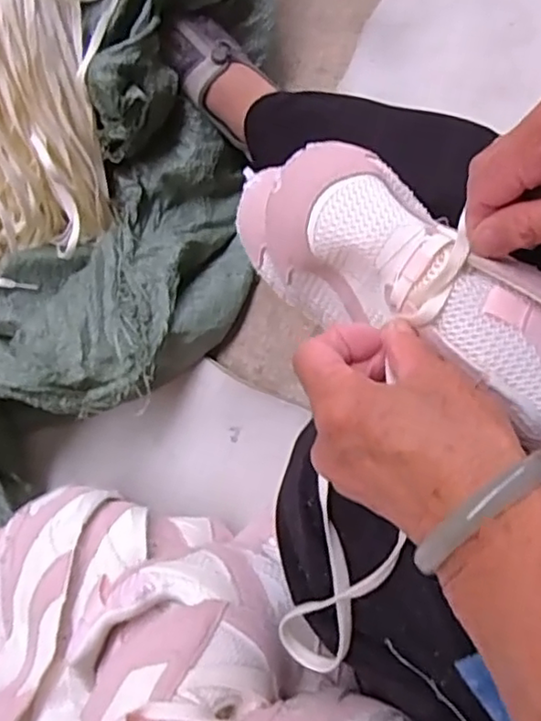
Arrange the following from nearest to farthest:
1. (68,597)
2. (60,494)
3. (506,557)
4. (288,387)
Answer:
(506,557)
(68,597)
(60,494)
(288,387)

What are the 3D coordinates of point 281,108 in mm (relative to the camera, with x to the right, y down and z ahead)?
(11, -255, 614)

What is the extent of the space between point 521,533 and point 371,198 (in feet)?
0.57

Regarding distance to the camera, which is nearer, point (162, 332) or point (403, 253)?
point (403, 253)

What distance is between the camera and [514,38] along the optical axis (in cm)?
75.5

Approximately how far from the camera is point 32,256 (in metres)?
0.65

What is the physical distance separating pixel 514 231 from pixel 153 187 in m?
0.46

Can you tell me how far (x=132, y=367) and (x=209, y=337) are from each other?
10.2cm

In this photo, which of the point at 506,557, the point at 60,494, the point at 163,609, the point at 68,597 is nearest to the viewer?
the point at 506,557

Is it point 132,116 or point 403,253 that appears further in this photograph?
point 132,116

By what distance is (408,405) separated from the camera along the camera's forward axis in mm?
246

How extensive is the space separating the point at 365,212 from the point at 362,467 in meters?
0.14

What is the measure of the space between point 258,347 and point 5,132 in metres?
0.33

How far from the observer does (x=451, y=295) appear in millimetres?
307

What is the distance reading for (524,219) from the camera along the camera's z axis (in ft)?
0.93

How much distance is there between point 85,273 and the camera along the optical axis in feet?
2.11

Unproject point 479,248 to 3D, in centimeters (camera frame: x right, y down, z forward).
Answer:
(10.3, -5.7, 30.7)

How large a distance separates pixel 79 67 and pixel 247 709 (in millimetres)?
535

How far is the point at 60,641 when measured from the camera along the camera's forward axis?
500mm

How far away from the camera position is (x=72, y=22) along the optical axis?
1.825ft

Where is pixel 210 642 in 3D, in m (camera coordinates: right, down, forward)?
(-0.034, 0.161, 0.396)

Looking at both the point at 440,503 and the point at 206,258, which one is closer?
the point at 440,503

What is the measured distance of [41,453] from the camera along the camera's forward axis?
2.216 feet
